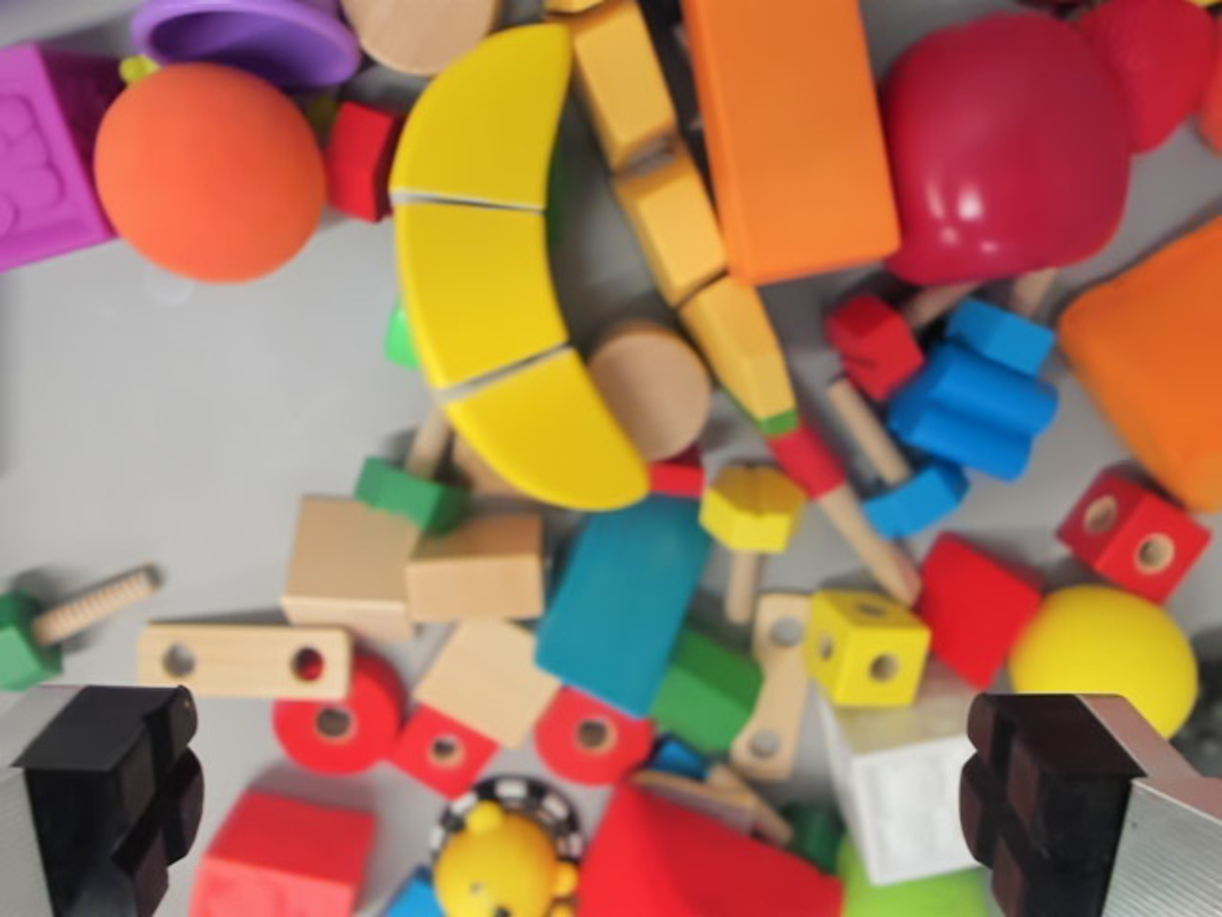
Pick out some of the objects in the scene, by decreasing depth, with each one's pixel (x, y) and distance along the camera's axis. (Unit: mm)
- blue wooden toy piece: [671, 755], 391 mm
- red cube with holes: [445, 755], 387 mm
- red cube with holes: [976, 606], 353 mm
- red cube with holes: [272, 854], 350 mm
- yellow cube with holes: [862, 648], 346 mm
- red cube with holes: [1121, 530], 342 mm
- red cube with holes: [800, 453], 342 mm
- yellow cube with holes: [747, 509], 336 mm
- blue wooden toy piece: [936, 490], 335 mm
- blue wooden toy piece: [610, 627], 330 mm
- orange rectangular block: [1144, 342], 320 mm
- blue wooden toy piece: [1020, 344], 319 mm
- red cube with holes: [879, 352], 317 mm
- red cube with holes: [359, 151], 290 mm
- purple toy block: [52, 102], 271 mm
- orange rectangular block: [785, 90], 268 mm
- red toy apple: [1009, 140], 262 mm
- orange toy ball: [207, 170], 258 mm

